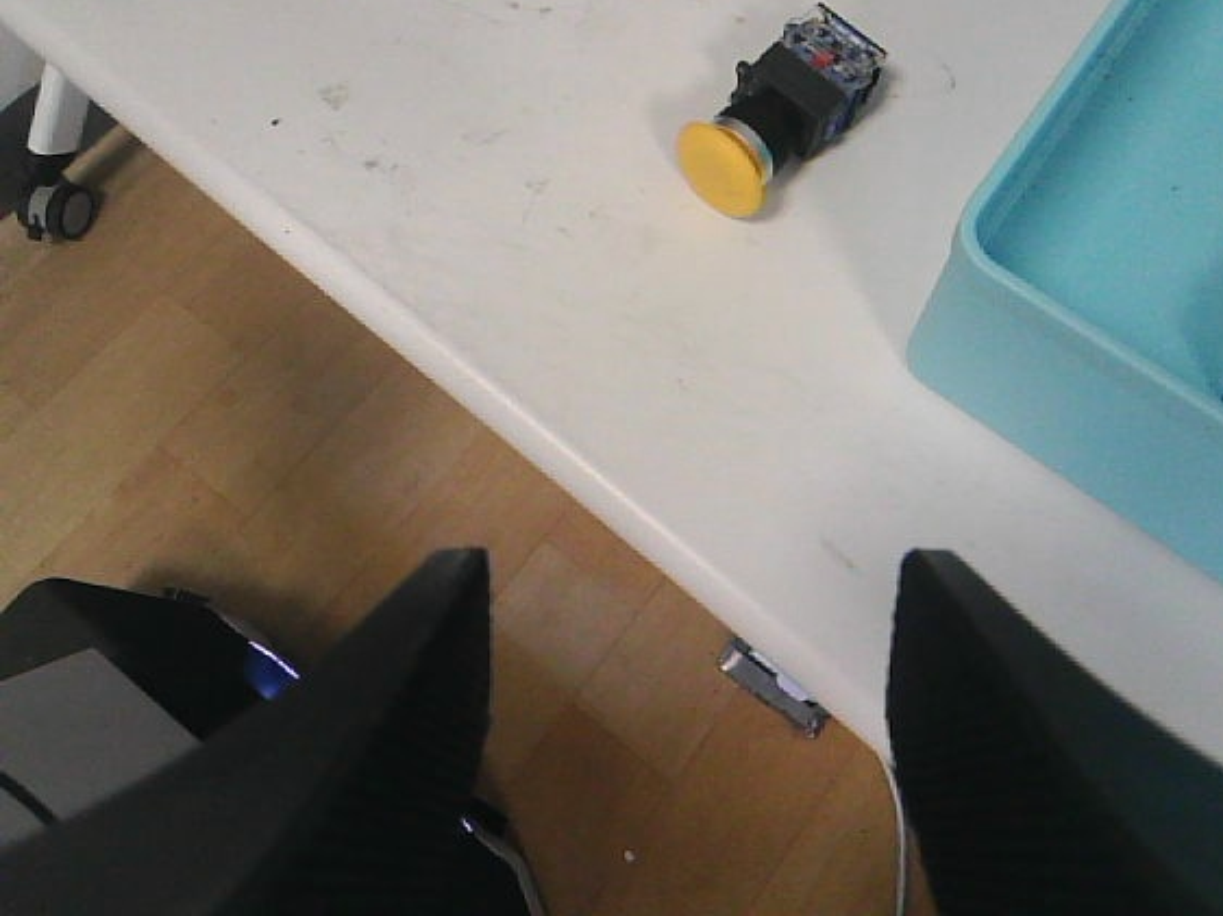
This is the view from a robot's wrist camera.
the yellow button at (723, 166) physical width:
37 mm
the yellow button at (723, 166) distance to camera:
371 mm
